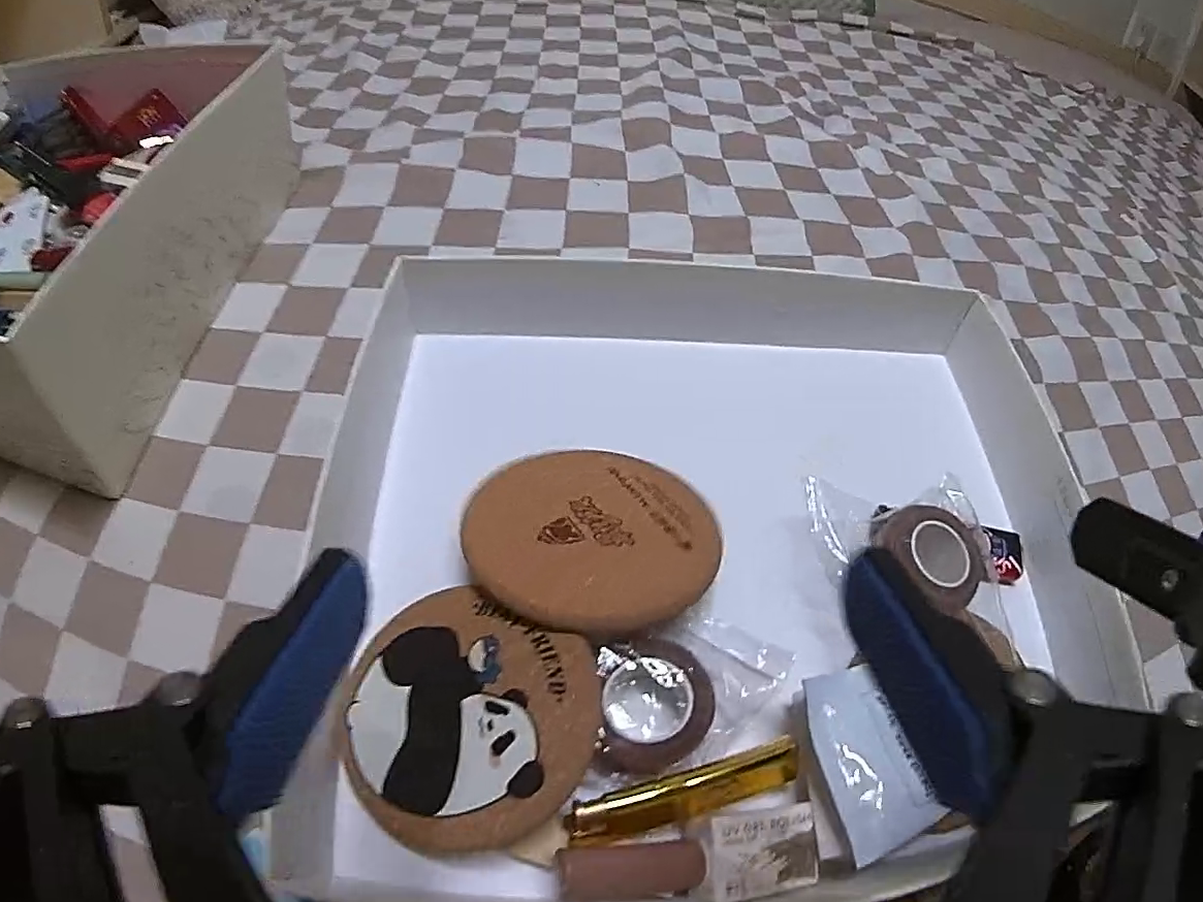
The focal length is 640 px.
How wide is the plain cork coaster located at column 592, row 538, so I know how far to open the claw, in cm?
9.5
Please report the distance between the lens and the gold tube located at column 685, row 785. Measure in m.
0.168
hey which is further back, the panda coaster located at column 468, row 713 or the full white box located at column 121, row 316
full white box
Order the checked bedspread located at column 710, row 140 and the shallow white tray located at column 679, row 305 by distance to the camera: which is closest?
shallow white tray
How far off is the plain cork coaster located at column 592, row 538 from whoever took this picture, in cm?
22.3
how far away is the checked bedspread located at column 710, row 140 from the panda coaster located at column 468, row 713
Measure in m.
0.432
